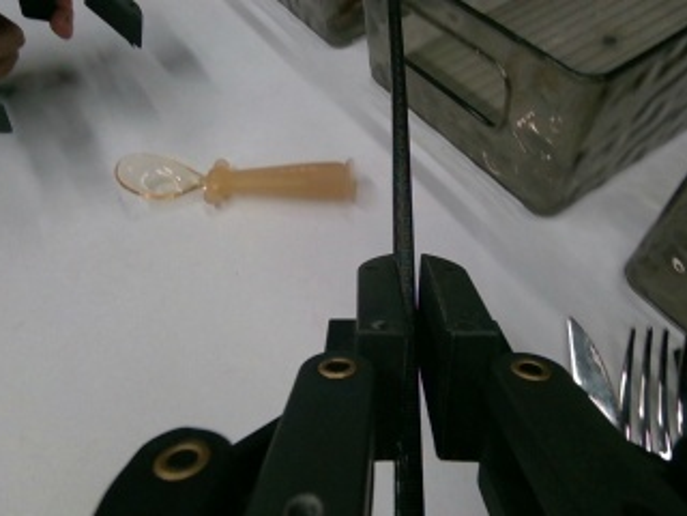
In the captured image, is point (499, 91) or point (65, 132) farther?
point (65, 132)

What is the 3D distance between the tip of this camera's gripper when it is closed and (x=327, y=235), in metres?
0.119

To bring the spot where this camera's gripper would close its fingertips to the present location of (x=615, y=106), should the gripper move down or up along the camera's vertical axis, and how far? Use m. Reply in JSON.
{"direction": "up", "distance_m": 0.063}

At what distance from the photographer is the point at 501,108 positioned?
0.196 m

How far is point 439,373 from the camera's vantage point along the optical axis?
7.7cm

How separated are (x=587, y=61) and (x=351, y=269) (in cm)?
19.4

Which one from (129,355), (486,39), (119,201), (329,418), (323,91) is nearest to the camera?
(329,418)

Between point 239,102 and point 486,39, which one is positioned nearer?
point 486,39

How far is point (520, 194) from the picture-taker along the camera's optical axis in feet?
0.709

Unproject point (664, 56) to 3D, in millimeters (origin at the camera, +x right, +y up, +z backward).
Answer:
(114, 71, -161)

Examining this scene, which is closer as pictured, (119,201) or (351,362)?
(351,362)

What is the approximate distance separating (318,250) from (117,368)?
103 millimetres

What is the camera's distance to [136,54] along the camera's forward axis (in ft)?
1.151

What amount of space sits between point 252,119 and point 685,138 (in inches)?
9.33

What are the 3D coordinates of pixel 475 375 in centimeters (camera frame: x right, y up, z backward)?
(2.1, -1.9, -7.3)

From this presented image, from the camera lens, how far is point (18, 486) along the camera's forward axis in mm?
184

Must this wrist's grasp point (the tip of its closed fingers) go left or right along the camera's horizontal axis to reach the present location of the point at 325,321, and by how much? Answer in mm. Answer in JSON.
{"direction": "left", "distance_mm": 21}

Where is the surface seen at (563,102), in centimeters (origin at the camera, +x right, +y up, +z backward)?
(7.9, 5.6, -16.5)

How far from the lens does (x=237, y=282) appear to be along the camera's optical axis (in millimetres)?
221

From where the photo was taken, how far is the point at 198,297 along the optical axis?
22.0cm

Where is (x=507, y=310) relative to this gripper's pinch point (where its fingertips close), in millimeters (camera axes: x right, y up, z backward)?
(55, -15, -79)

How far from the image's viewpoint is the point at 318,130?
0.272 metres

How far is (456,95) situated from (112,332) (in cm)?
19.5

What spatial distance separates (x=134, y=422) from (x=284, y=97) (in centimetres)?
20.2

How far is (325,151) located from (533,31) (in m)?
0.160

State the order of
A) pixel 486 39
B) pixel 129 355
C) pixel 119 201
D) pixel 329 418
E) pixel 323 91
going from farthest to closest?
pixel 323 91, pixel 119 201, pixel 129 355, pixel 486 39, pixel 329 418

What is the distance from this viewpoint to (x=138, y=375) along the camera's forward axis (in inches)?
8.00
